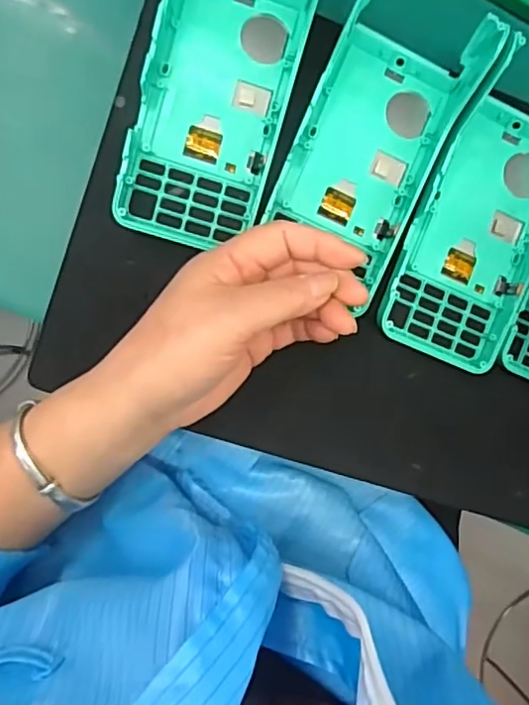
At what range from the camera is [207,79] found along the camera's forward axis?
329 millimetres

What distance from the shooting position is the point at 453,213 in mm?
347

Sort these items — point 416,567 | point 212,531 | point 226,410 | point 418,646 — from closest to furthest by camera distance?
point 212,531 < point 418,646 < point 226,410 < point 416,567

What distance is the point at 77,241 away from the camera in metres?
0.333

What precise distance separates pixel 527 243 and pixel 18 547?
0.328 m

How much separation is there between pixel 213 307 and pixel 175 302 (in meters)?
0.019

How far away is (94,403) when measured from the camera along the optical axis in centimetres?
27.6

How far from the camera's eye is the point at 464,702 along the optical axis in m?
0.253

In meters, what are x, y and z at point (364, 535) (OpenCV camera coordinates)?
(0.065, 0.119, 0.385)

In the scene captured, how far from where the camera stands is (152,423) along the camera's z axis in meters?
0.285

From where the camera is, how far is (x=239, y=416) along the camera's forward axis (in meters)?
0.329

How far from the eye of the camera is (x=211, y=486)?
38.5 cm

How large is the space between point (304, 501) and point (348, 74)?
0.868 feet

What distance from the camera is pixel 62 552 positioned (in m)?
0.364

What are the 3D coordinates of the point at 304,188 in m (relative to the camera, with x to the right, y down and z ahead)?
(0.023, -0.093, 0.336)

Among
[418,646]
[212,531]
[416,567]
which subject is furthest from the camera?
[416,567]

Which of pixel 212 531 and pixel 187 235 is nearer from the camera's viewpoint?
pixel 212 531

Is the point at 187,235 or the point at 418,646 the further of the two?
the point at 187,235

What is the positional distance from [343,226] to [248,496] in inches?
7.19

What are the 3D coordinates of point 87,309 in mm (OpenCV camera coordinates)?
(-97, -24, 338)

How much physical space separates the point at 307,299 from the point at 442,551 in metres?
0.269

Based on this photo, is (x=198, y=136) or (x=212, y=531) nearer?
(x=212, y=531)
